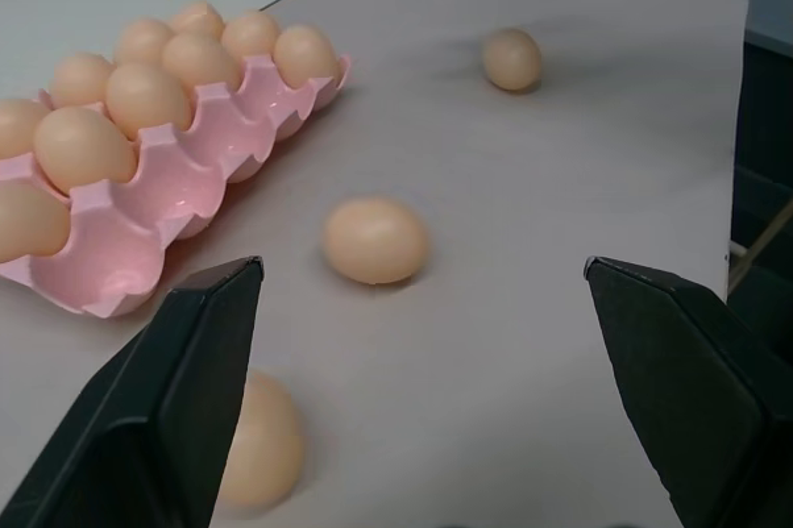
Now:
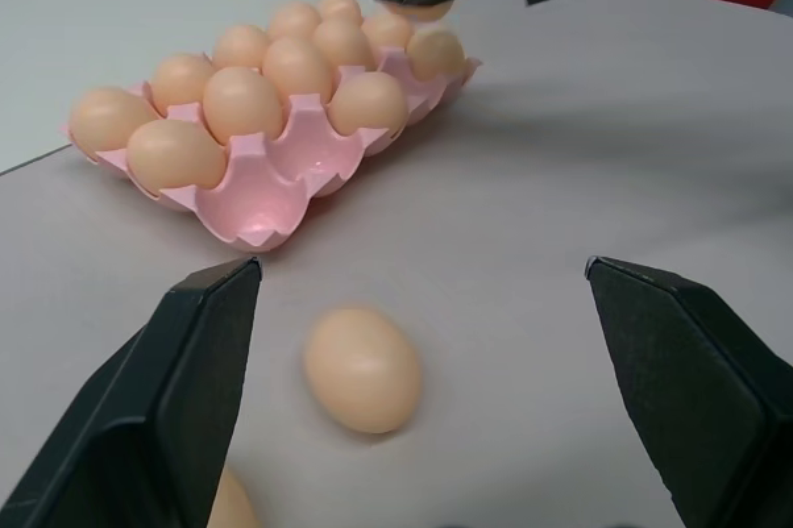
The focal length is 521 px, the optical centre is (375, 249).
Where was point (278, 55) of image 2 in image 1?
[123, 85]
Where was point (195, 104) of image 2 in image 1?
[28, 155]
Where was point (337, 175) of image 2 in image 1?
[196, 216]
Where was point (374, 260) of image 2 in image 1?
hidden
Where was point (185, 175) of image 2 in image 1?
[16, 245]
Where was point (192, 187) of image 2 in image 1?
[26, 258]
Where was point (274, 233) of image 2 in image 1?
[127, 297]
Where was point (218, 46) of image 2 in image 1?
[53, 82]
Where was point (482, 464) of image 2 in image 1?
[379, 523]
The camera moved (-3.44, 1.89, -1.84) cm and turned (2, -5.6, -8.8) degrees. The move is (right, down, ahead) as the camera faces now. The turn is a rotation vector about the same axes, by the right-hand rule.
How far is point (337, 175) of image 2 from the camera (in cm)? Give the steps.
Match in image 1: (196, 216)
Lens distortion: small
With the camera's turn undone = (196, 216) rotated by (-2, 5.6, 8.8) degrees = (257, 212)
Parallax in x = 257 − 337 = -80 px
Pixels from centre = 257 − 375 = -118 px
Depth = (focal length × move right − pixels from centre × move ahead) ÷ parallax = (521 × (-3.44) − (-118) × (-1.84)) ÷ (-80) = (-1792.24 − 217.12) ÷ (-80) = -2009.36 ÷ (-80) = 25.1 cm
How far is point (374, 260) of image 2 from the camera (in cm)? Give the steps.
Match in image 1: hidden, so can't triangulate
Depth ≈ 25.1 cm
